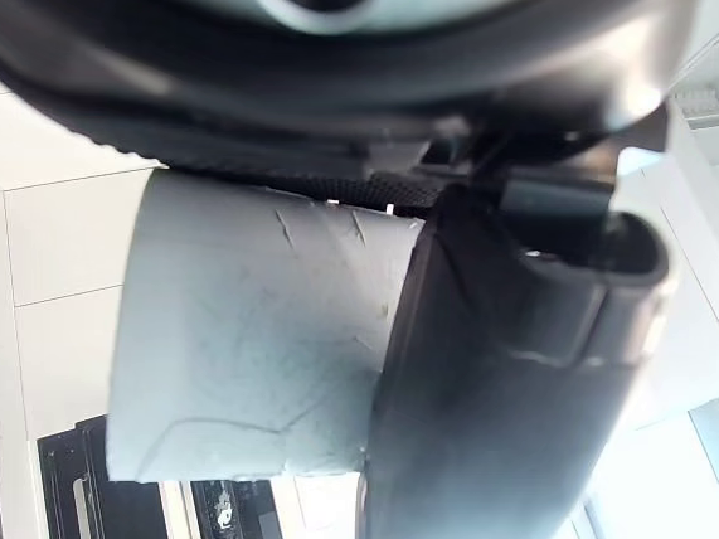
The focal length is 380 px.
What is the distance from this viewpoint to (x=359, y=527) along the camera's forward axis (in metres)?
0.078

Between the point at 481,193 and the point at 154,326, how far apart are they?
6.4 cm

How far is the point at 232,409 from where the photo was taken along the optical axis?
7.5cm

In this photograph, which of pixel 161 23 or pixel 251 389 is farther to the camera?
pixel 251 389

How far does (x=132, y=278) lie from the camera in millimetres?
74

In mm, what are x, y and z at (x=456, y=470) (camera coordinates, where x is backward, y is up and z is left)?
(-60, -32, -16)

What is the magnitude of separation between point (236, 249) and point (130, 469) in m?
0.046

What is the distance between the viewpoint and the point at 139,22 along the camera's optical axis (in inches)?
1.78

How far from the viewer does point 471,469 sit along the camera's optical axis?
0.059m

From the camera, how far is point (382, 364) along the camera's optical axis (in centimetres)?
8.0

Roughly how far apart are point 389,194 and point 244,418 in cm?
5.6

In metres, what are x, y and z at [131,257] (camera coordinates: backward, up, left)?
(-0.075, 0.002, 0.044)

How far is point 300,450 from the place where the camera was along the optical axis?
0.076m

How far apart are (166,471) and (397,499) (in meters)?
0.044

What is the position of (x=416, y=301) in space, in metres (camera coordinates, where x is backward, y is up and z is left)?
(-0.062, -0.005, -0.009)

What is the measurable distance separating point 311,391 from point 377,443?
17 mm

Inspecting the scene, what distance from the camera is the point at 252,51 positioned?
4.7 cm

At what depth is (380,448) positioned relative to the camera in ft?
0.230

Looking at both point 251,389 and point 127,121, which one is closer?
point 127,121

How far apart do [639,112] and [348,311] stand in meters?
0.058

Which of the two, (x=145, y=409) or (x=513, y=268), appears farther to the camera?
(x=145, y=409)
